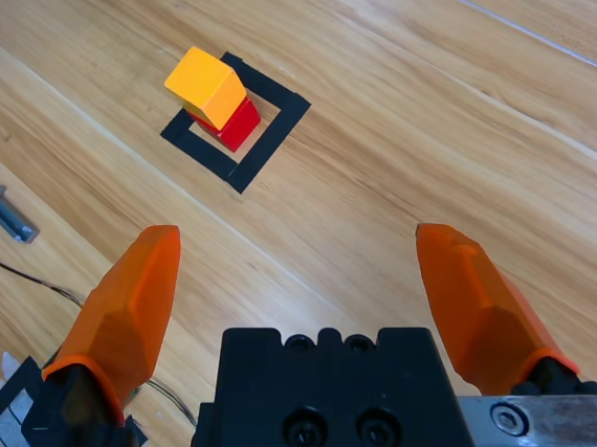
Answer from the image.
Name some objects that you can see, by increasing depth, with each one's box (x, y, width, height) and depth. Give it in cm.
1. orange cube: [164, 47, 83, 84]; 29.7 cm
2. red cube: [191, 97, 70, 55]; 34.5 cm
3. black tape square: [161, 52, 149, 142]; 36.9 cm

